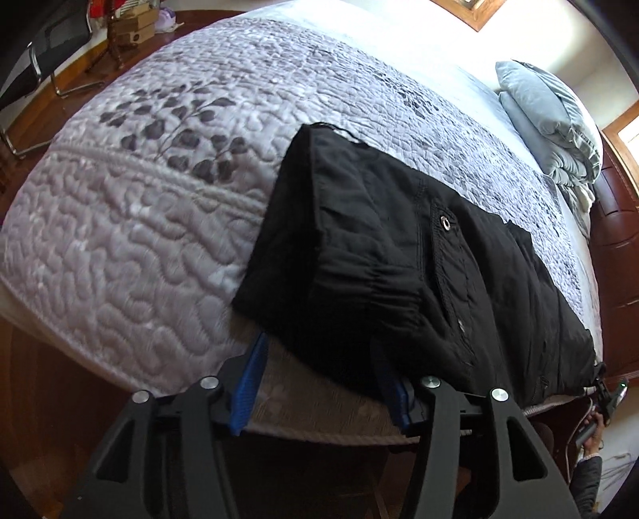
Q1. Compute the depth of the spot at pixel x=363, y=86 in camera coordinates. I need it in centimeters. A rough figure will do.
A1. Approx. 32 centimeters.

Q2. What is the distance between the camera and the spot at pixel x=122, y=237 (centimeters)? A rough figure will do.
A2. Approx. 14 centimeters.

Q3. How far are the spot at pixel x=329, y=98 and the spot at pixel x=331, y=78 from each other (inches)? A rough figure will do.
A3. Approx. 3 inches.

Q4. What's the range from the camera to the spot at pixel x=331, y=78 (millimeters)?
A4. Approx. 302 millimeters.

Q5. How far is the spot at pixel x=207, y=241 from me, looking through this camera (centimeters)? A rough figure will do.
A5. Approx. 16 centimeters.

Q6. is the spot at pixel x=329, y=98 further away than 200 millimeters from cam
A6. Yes.

